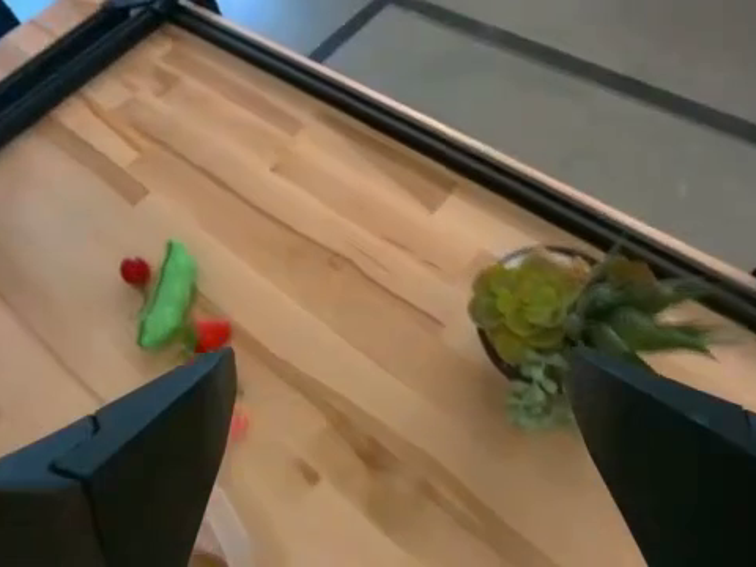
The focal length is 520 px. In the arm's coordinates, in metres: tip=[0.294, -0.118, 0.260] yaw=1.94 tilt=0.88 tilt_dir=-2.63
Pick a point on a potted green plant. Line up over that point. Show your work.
Potted green plant: at (559, 322)
Spot straight below the gripper: (451, 504)
Offset right in the image ≈ 0.073 m
Offset up in the image ≈ 0.093 m
Image right, in the arm's axes = (cos(yaw), sin(yaw)) = (cos(1.94), sin(1.94)) = (-0.361, 0.933)
Image up, in the arm's axes = (-sin(yaw), cos(yaw)) = (-0.933, -0.361)
Move = offset right × image right + offset up × image up = 0.073 × (-0.361, 0.933) + 0.093 × (-0.933, -0.361) = (-0.113, 0.035) m
New position = tip + move = (0.294, -0.118) + (-0.113, 0.035) = (0.181, -0.083) m
Distance to move = √((-0.113)² + 0.035²) = 0.118 m
Lined up before the move (within 0.02 m)? 0.118 ≥ 0.02, so no
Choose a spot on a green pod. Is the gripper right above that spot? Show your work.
Green pod: at (167, 295)
Spot straight below the gripper: (451, 504)
Offset right in the image ≈ -0.219 m
Offset up in the image ≈ 0.159 m
Image right, in the arm's axes = (cos(yaw), sin(yaw)) = (cos(1.94), sin(1.94)) = (-0.361, 0.933)
Image up, in the arm's axes = (-sin(yaw), cos(yaw)) = (-0.933, -0.361)
Move = offset right × image right + offset up × image up = -0.219 × (-0.361, 0.933) + 0.159 × (-0.933, -0.361) = (-0.069, -0.262) m
New position = tip + move = (0.294, -0.118) + (-0.069, -0.262) = (0.225, -0.380) m
Distance to move = √((-0.069)² + (-0.262)²) = 0.271 m
Lined up (within 0.02 m)? 0.271 ≥ 0.02, so no
